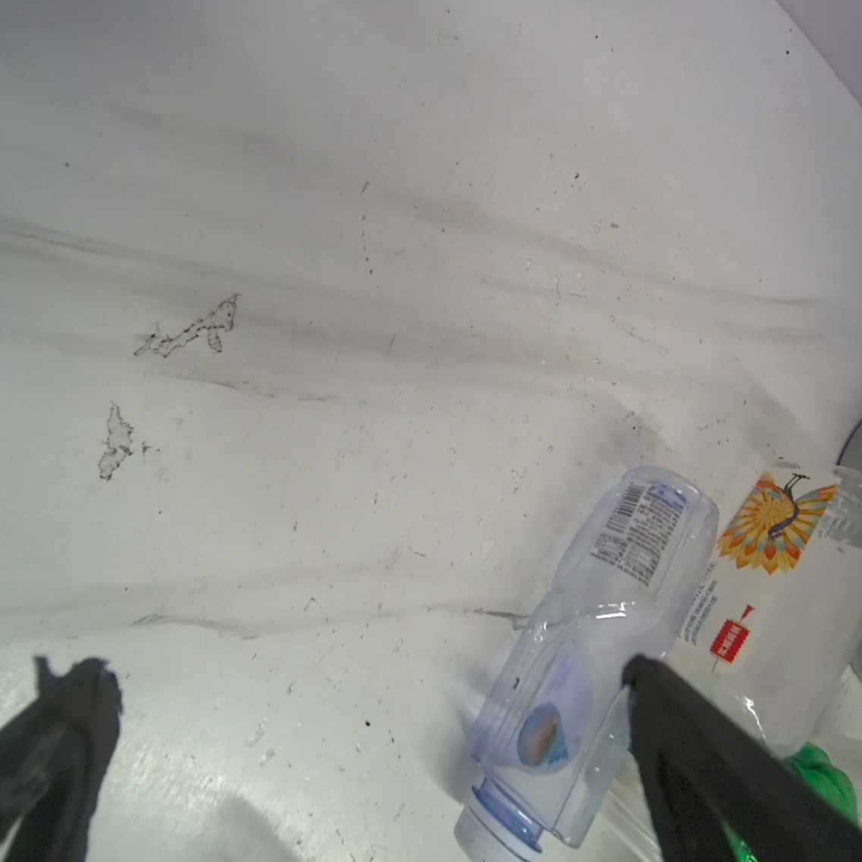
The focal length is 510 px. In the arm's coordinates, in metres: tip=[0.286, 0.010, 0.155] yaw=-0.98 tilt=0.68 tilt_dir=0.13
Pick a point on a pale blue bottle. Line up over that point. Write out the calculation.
Pale blue bottle: pixel (607, 606)
Spot straight below the gripper: (272, 560)
Offset right in the picture ≈ 0.141 m
Offset up in the picture ≈ -0.019 m
Picture right, in the arm's axes = (cos(yaw), sin(yaw)) = (cos(-0.98), sin(-0.98)) = (0.557, -0.830)
Picture up, in the arm's axes = (-sin(yaw), cos(yaw)) = (0.830, 0.557)
Move = offset right · picture right + offset up · picture up = 0.141 · (0.557, -0.830) + (-0.019) · (0.830, 0.557) = (0.063, -0.128) m
Target = tip + move = (0.286, 0.010) + (0.063, -0.128) = (0.349, -0.118) m
Distance to move = √(0.063² + (-0.128)²) = 0.143 m
Lined up before moving (within 0.02 m)? 0.143 ≥ 0.02, so no
